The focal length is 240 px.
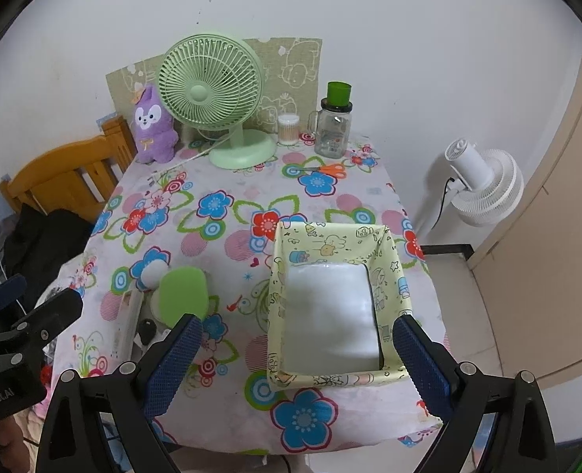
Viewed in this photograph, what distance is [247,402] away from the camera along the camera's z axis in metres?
0.26

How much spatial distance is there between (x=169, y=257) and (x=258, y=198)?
8.20 inches

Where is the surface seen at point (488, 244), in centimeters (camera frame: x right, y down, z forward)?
(109.9, 2.6, 101.7)

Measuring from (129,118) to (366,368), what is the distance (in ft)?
2.75

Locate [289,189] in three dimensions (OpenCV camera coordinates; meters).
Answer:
(-0.003, -0.099, 0.499)

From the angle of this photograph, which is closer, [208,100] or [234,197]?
[208,100]

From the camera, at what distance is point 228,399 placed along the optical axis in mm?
258

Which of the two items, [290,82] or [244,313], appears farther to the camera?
[290,82]

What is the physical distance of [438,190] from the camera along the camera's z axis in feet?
2.77

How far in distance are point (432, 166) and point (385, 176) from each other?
38.1cm

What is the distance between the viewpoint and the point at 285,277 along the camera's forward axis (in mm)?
325

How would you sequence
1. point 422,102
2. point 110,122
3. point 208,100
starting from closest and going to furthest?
point 208,100, point 110,122, point 422,102

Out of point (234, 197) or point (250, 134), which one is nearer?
point (234, 197)

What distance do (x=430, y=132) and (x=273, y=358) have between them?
2.591ft

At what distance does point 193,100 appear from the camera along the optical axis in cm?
36.7

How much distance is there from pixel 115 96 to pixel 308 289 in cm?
74.2

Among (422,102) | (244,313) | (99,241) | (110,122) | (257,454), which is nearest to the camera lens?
(257,454)

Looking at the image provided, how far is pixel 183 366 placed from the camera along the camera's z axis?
8.5 centimetres

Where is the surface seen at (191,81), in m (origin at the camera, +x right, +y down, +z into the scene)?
(-0.174, -0.273, 0.336)

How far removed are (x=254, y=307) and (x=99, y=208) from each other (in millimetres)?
868

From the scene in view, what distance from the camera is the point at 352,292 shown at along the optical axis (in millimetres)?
347

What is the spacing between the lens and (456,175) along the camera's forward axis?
0.61 m

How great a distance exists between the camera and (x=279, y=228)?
30.9 centimetres
